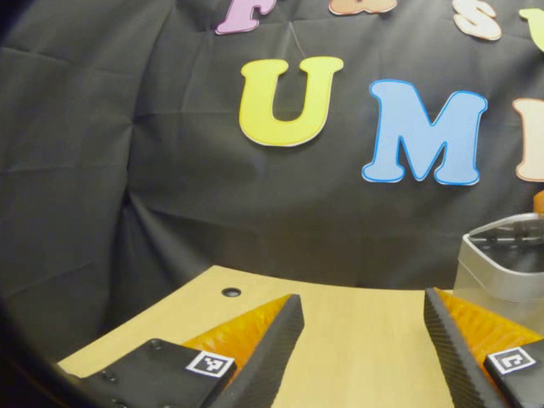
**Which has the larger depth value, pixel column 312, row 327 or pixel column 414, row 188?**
Pixel column 414, row 188.

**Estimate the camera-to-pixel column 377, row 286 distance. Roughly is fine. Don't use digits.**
Seventy-six centimetres.

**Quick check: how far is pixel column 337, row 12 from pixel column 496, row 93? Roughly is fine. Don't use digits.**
Sixty-two centimetres.

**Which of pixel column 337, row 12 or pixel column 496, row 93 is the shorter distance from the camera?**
Pixel column 496, row 93.

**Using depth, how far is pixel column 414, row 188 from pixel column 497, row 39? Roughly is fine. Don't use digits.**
Sixty-nine centimetres.

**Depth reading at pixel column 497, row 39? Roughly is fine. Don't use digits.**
Forty-eight centimetres.

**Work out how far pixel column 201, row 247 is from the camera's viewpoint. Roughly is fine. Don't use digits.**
Ninety-two centimetres.

